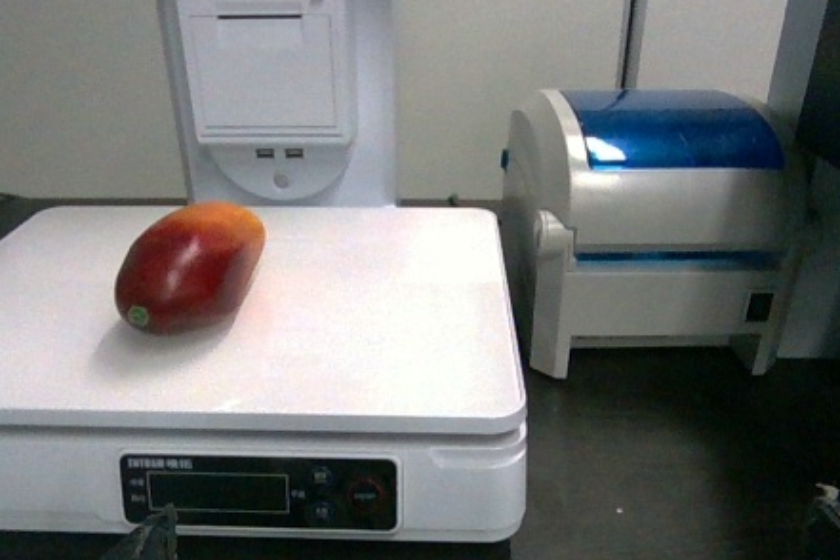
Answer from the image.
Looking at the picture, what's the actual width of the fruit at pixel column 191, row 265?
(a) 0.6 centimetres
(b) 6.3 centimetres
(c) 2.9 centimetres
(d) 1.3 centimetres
b
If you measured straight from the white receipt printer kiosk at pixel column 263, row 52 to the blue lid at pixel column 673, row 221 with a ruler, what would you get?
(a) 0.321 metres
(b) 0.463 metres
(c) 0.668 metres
a
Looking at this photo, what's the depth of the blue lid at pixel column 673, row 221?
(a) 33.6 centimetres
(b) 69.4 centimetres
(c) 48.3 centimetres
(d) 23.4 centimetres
c
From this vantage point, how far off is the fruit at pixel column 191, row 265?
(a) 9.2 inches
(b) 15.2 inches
b
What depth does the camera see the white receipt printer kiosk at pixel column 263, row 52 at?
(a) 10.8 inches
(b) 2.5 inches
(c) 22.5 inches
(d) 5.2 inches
c
